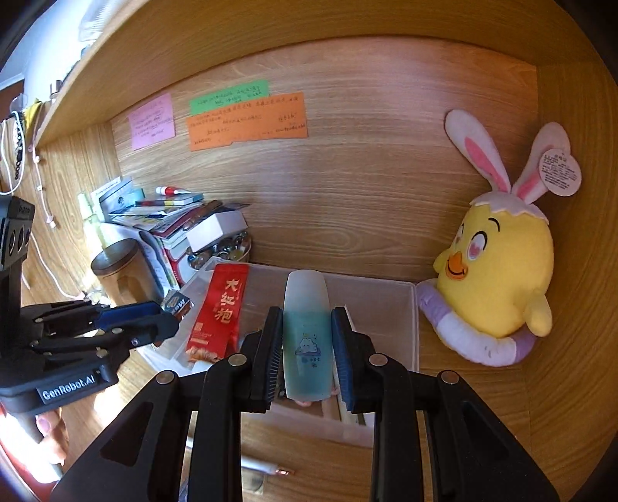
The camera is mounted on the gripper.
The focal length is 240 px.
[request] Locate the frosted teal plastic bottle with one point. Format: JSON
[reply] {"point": [307, 332]}
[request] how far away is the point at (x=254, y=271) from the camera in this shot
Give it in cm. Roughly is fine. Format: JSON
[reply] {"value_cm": 29}
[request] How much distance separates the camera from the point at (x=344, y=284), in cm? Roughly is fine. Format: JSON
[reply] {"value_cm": 26}
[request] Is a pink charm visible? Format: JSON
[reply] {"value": false}
